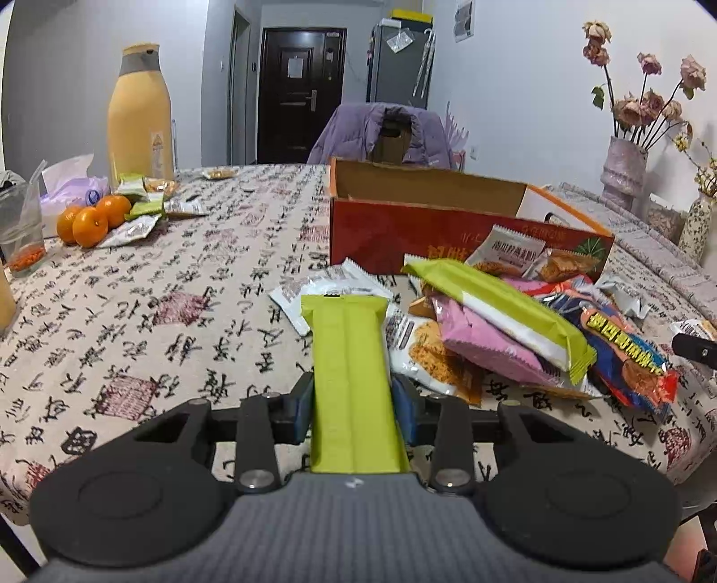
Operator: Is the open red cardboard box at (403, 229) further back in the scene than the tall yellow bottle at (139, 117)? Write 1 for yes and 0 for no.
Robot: 0
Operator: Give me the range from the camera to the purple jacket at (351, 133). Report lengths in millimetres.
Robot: 1222
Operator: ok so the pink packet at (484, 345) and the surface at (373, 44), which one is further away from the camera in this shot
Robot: surface at (373, 44)
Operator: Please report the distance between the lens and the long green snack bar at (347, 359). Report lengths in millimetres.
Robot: 151
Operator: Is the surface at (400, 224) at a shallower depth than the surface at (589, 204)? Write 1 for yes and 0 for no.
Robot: 1
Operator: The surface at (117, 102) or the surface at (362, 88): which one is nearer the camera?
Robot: surface at (117, 102)
